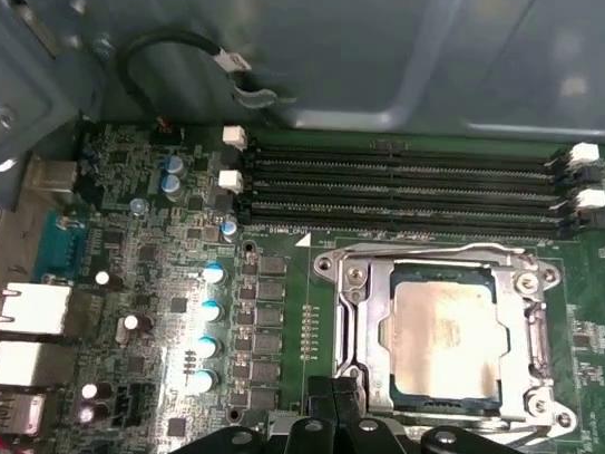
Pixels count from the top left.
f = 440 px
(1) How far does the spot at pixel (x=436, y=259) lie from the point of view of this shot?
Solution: 18.3 cm
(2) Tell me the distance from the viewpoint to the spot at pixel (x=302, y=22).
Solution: 14.7 cm
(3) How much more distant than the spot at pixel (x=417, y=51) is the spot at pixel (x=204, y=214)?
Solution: 3.6 cm
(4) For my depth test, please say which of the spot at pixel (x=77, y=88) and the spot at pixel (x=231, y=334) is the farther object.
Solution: the spot at pixel (x=231, y=334)
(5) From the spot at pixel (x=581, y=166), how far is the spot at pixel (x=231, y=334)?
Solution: 15.9 cm
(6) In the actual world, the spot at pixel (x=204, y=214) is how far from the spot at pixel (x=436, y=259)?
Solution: 10.0 cm
